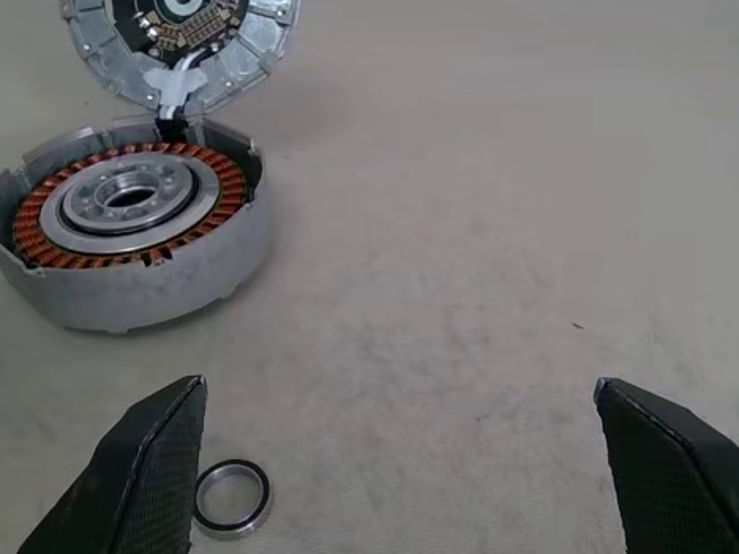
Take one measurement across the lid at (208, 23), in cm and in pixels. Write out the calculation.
Physical size ≈ 8.8 cm
Edge pixels: (68, 23), (294, 23)
Apparent size = 294 − 68 = 226 px
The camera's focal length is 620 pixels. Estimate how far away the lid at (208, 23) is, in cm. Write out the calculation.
Distance from the camera = focal length × physical size ÷ apparent size = 620 × 8.8 ÷ 226 = 24.1 cm
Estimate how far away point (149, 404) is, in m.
0.092
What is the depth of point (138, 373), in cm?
17.6
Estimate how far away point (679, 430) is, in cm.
8.2
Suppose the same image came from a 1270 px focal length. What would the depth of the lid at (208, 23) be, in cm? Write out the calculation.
Distance from the camera = focal length × physical size ÷ apparent size = 1270 × 8.8 ÷ 226 = 49.5 cm
